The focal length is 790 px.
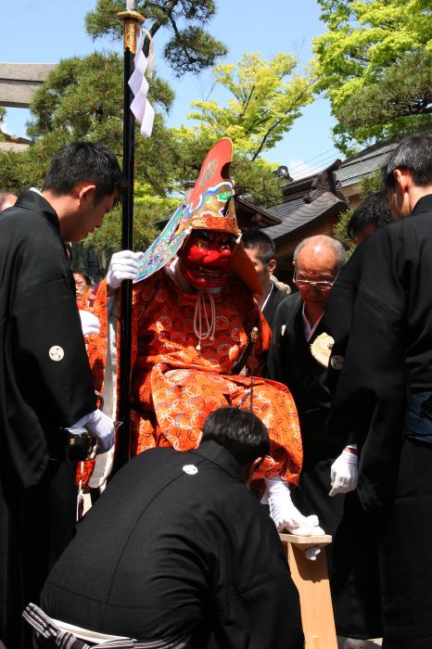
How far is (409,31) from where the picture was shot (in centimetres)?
1516

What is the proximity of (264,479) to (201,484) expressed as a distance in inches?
49.7

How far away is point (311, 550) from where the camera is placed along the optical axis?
10.9ft

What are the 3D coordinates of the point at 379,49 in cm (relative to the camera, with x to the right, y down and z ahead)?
(335, -563, 1608)

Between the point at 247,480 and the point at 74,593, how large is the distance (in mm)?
680

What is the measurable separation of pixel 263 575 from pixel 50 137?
29.4ft

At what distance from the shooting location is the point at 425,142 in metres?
2.87

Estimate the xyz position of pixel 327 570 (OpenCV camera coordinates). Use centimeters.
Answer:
(52, 115, 366)

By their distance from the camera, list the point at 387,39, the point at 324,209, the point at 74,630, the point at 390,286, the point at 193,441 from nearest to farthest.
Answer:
1. the point at 74,630
2. the point at 390,286
3. the point at 193,441
4. the point at 324,209
5. the point at 387,39

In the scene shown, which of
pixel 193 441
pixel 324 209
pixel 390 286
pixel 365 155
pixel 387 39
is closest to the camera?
pixel 390 286

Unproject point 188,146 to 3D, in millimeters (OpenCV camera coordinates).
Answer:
(-415, -2705, 11906)

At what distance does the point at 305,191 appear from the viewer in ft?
50.6

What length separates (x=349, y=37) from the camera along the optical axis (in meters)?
17.3

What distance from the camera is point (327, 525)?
3947 millimetres

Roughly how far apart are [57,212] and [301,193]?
13.0 metres

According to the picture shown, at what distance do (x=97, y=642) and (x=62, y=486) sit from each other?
76cm

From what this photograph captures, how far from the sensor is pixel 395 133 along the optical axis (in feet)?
35.0

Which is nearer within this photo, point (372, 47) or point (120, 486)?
point (120, 486)

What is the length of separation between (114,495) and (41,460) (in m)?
0.37

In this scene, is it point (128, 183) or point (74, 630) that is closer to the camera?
point (74, 630)

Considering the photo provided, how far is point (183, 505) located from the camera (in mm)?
2309

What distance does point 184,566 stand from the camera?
224 cm

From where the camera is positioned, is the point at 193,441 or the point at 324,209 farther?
the point at 324,209
